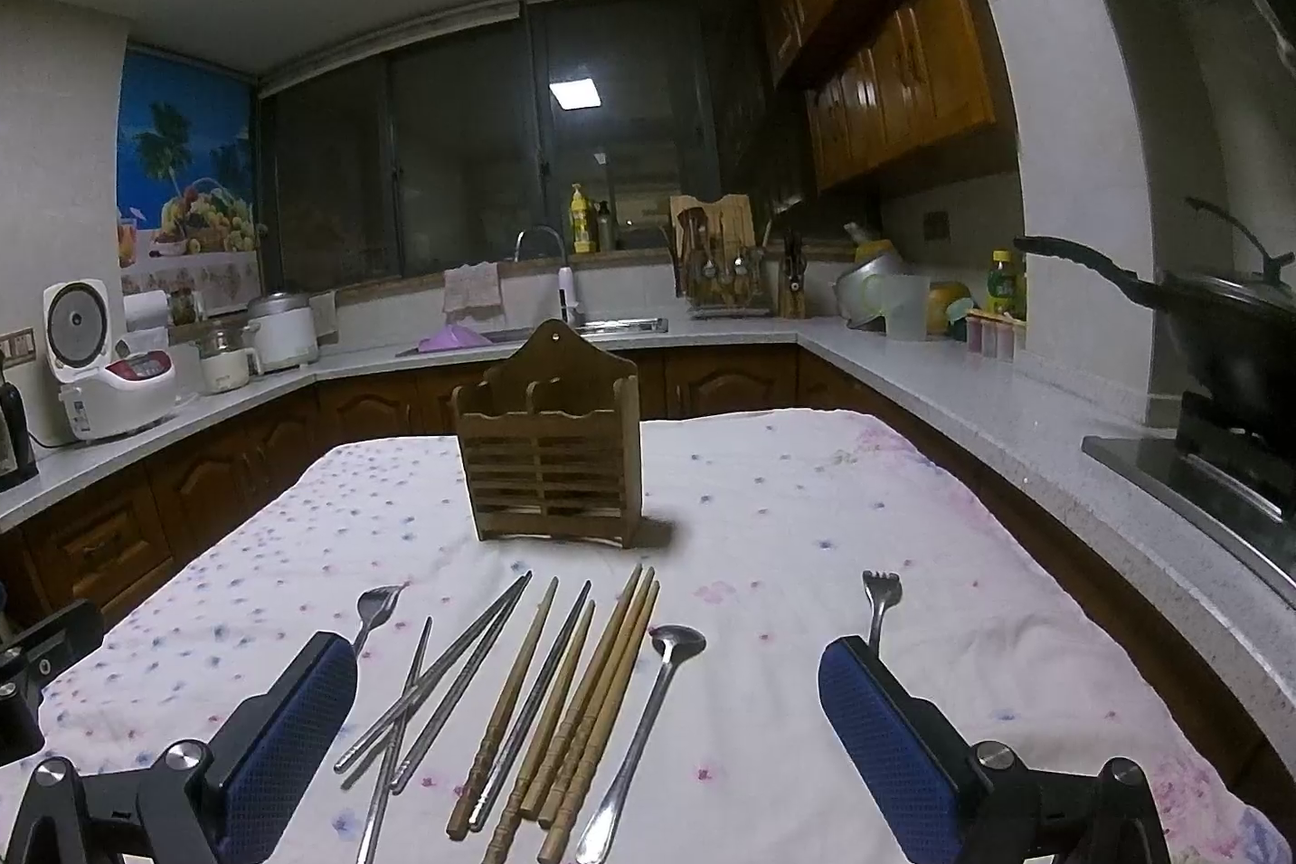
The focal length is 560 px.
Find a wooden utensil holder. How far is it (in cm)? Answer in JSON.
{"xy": [550, 441], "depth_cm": 45.0}
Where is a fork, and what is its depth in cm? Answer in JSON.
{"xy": [881, 588], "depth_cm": 35.1}
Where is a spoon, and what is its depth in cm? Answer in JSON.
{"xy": [675, 640], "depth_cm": 33.1}
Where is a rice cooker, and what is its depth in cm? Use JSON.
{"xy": [283, 322], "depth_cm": 170.1}
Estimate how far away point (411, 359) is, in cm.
152.7
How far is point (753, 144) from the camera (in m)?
1.78
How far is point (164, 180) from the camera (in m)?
1.46
